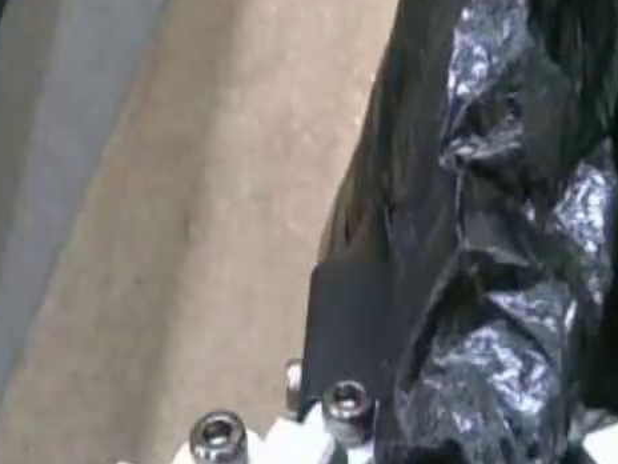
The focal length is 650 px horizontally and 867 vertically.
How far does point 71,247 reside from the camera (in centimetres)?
54.9

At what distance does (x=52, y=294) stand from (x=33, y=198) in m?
0.065

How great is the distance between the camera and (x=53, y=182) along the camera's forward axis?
0.524m

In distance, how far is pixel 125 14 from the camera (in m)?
0.558

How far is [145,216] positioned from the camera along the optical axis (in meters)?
0.539

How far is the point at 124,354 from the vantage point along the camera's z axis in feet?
1.655

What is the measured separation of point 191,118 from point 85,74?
86 millimetres

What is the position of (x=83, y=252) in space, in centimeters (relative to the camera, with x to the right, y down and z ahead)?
(-18.3, 1.3, 54.4)

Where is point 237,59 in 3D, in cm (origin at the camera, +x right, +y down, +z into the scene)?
(-6.0, -11.1, 56.4)

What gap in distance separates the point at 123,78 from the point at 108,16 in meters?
0.048

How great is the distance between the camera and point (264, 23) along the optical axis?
0.568 m

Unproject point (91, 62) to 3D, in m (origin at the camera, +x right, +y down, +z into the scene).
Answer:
(-0.172, -0.102, 0.532)

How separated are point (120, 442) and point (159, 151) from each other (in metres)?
0.182

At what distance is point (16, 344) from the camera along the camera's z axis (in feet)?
1.713

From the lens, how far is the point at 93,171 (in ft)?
1.852

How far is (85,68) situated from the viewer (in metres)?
0.529

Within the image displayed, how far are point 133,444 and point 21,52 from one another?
0.222 meters
